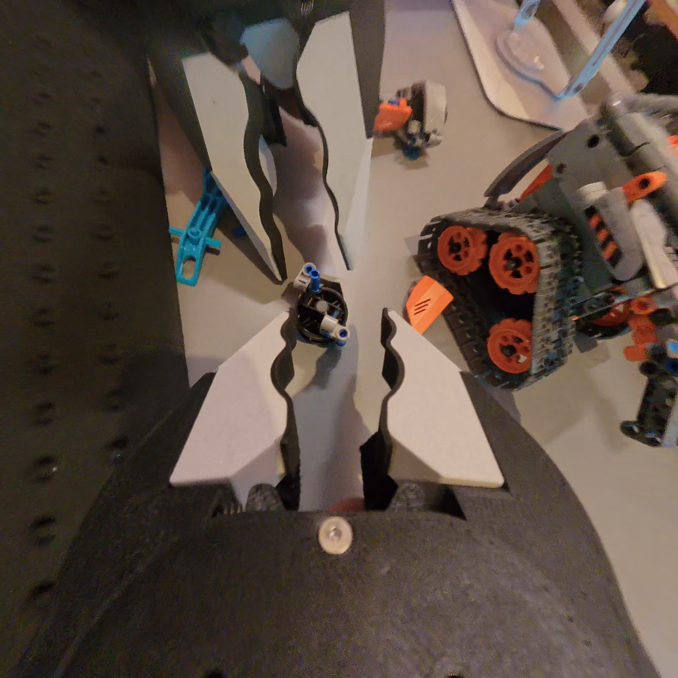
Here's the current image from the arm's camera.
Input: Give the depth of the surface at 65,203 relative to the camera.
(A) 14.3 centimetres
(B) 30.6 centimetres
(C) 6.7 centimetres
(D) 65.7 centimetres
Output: A
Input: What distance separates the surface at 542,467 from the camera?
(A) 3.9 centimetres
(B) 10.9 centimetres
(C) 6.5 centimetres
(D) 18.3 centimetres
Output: C
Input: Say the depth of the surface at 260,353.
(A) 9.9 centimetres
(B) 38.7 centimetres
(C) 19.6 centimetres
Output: A
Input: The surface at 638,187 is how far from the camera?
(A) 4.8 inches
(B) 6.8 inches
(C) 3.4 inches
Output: A
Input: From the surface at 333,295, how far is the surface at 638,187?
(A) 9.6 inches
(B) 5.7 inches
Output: B
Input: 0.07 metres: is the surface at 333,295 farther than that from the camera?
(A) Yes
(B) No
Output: A
